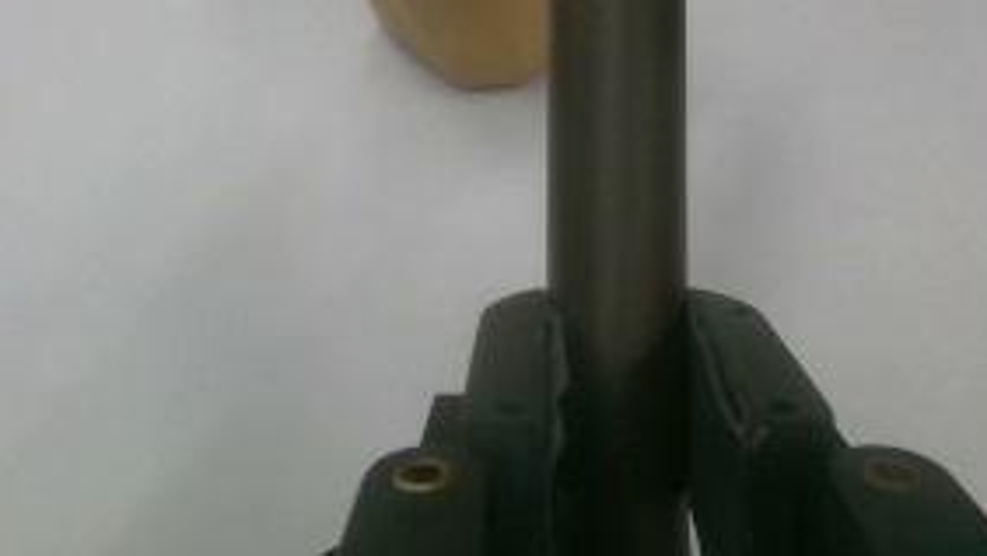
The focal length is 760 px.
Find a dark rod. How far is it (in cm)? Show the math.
Pixel: (617, 85)
Edges: (559, 309), (685, 303)
Span in the image = √((685 − 559)² + (309 − 303)²) = 126 px
Physical span ≈ 1.5 cm
Depth = focal length × physical span / span in the image = 760 × 1.5 / 126 = 9.0 cm
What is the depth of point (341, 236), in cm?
22.0
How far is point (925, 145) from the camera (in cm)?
24.0
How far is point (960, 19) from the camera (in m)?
0.264
